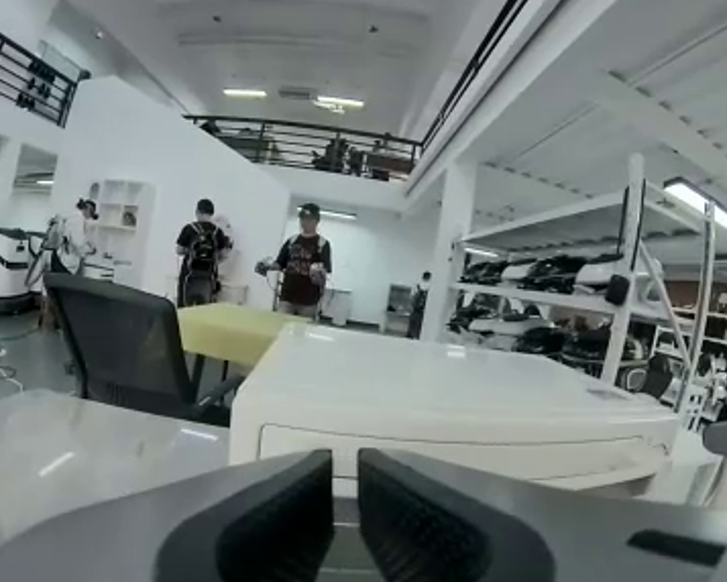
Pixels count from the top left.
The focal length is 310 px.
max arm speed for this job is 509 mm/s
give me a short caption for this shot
gripper's view of a busy white workshop
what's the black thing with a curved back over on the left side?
a mesh-backed office chair
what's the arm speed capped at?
509 mm/s
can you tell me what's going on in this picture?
a gripper's two dark fingers point at a glossy white surface in a big white workshop, with a few people standing in the back and loaded shelves on the right.
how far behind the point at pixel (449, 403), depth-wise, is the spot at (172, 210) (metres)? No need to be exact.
3.3
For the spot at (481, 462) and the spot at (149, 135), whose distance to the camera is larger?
spot at (149, 135)
